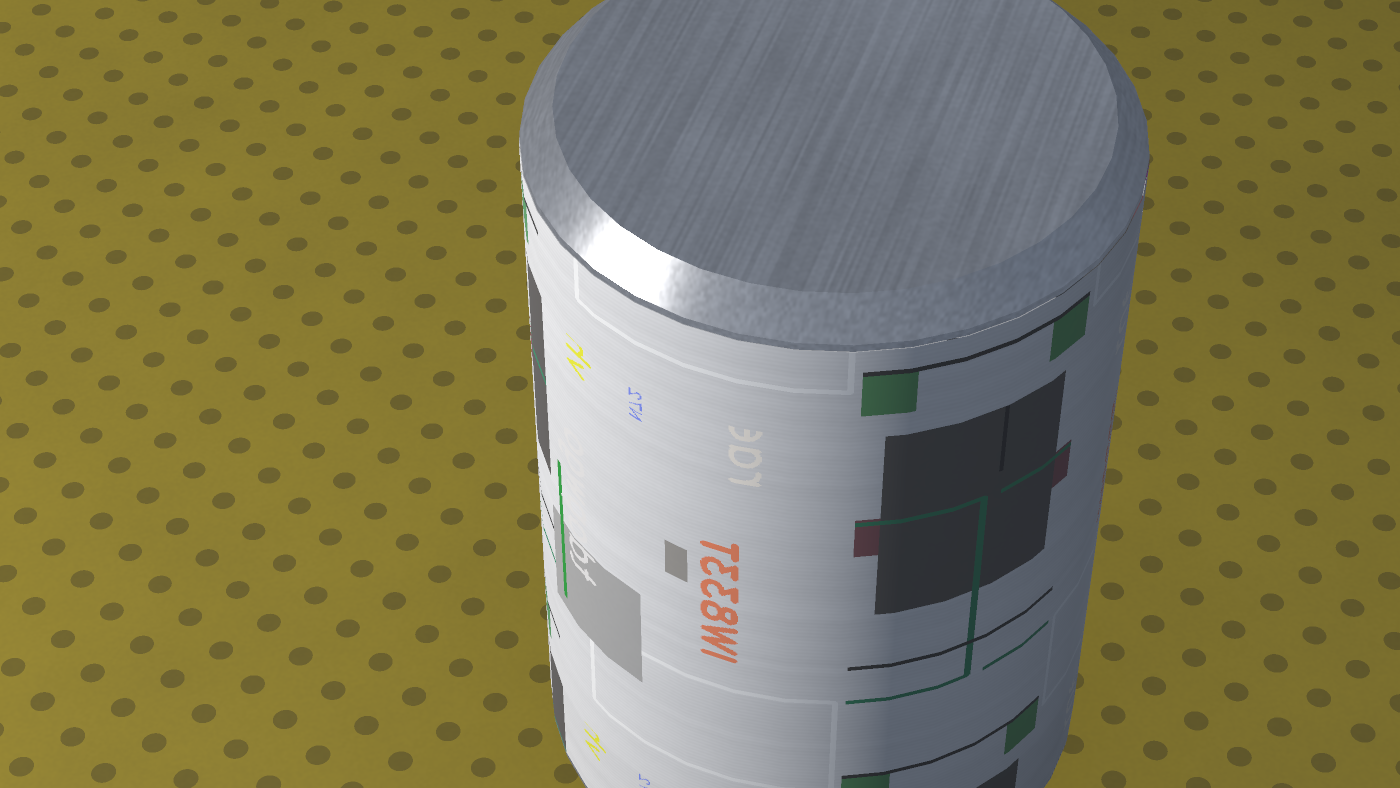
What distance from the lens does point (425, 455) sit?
0.452 meters

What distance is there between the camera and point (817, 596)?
346 mm

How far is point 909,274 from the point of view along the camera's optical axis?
0.319 metres

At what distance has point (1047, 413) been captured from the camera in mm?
337

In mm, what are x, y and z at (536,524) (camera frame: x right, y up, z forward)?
(-25, -20, 442)

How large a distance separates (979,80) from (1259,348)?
142mm

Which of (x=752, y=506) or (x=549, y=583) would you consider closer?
(x=752, y=506)

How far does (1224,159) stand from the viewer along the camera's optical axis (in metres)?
0.502

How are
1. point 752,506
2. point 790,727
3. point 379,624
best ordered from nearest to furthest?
point 752,506 → point 790,727 → point 379,624

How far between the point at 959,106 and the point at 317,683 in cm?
13.9

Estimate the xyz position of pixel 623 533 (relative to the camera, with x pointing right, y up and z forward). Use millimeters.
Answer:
(-9, -17, 353)

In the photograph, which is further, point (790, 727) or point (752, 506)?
point (790, 727)

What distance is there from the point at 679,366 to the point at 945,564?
4.4 centimetres

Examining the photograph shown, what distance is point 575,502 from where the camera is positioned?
0.359 m

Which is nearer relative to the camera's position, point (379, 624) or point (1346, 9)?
point (379, 624)

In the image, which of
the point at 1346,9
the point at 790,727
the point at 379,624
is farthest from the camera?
the point at 1346,9

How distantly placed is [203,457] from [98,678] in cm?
4.5

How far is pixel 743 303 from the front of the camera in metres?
0.318

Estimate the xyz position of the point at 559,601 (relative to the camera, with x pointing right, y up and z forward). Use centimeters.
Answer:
(-1.8, -2.7, 38.2)

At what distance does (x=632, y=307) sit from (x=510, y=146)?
185 mm

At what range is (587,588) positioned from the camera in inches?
14.51

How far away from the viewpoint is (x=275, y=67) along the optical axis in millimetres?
520
